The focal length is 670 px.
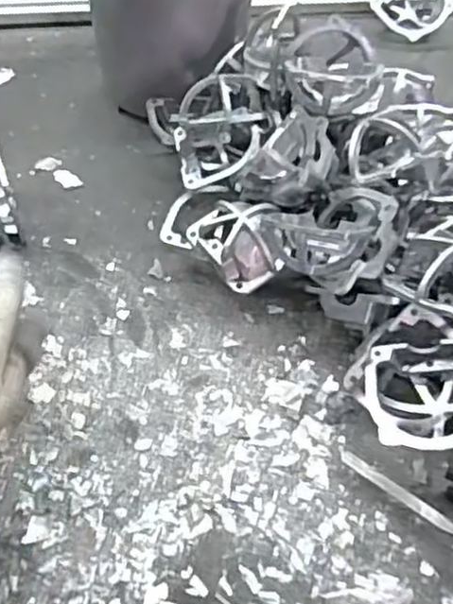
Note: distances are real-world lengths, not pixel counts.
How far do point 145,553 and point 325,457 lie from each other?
0.15m

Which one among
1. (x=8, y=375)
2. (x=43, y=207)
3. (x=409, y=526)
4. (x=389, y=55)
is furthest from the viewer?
(x=389, y=55)

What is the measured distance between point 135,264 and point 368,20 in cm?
47.0

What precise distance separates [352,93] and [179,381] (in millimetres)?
305

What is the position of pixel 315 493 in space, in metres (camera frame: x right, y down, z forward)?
(0.061, 0.135, 0.502)

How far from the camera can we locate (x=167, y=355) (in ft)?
1.84

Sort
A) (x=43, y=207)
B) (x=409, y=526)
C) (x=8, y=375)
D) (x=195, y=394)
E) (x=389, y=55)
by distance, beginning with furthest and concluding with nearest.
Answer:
(x=389, y=55)
(x=43, y=207)
(x=195, y=394)
(x=409, y=526)
(x=8, y=375)

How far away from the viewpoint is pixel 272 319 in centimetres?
58.8

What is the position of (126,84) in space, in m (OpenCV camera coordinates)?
(-0.109, -0.236, 0.704)

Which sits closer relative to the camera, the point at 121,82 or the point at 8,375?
the point at 8,375

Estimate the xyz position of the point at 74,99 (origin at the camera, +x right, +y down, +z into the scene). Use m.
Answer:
(-0.178, -0.237, 0.757)

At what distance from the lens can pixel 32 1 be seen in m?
0.87

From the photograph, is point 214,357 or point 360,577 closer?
point 360,577

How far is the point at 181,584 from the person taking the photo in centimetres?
46.1

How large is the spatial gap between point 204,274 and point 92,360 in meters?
0.13

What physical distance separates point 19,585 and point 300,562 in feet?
0.61

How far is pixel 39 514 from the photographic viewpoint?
1.576 ft

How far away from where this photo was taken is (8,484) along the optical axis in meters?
0.49

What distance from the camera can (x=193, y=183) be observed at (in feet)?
2.00

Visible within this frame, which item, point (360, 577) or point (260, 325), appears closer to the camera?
point (360, 577)

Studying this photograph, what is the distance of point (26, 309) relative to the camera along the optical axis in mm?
575

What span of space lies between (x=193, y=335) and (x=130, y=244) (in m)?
0.12

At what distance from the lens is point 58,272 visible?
0.61 meters
